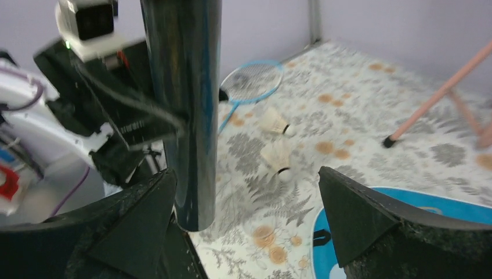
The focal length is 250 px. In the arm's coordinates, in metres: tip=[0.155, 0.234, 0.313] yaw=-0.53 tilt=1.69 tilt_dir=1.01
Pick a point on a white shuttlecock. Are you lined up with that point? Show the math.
White shuttlecock: at (275, 152)
Spot straight below the gripper: below the picture
Error right in the picture ≈ -0.004 m
Error up in the picture ≈ 0.260 m
Picture right, in the arm's axes = (cos(yaw), sin(yaw)) = (cos(-0.53), sin(-0.53)) = (0.863, -0.506)
Picture up, in the arm's axes = (-sin(yaw), cos(yaw)) = (0.506, 0.863)
Move = error right × picture right + error up × picture up = -0.004 × (0.863, -0.506) + 0.260 × (0.506, 0.863) = (0.128, 0.226) m
Goal = tip + move = (0.155, 0.234) + (0.128, 0.226) = (0.283, 0.460) m
Length of the move = √(0.128² + 0.226²) = 0.260 m
Lined up (within 0.02 m)? 0.260 ≥ 0.02, so no
